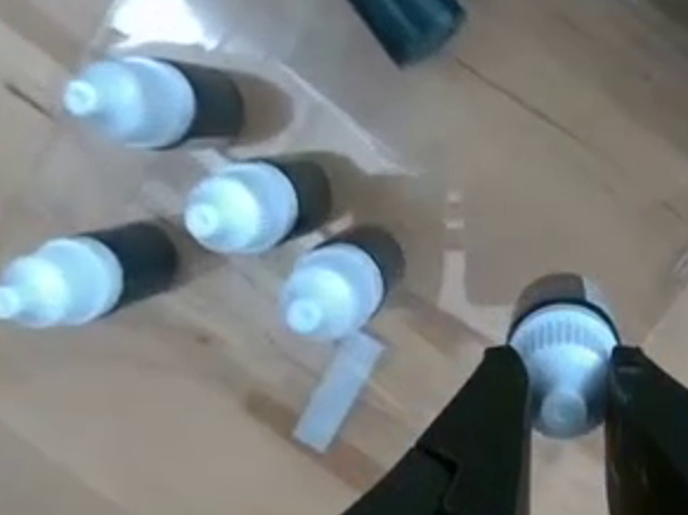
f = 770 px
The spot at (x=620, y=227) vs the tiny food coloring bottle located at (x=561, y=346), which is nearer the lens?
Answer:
The tiny food coloring bottle located at (x=561, y=346).
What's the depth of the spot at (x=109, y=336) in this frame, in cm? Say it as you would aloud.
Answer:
Twenty-one centimetres.
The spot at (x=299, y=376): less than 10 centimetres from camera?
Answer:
No.
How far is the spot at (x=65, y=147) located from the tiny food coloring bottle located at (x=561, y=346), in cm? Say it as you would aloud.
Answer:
Fifteen centimetres.
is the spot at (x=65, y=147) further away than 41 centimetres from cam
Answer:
No.
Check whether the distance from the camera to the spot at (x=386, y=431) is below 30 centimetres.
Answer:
Yes.
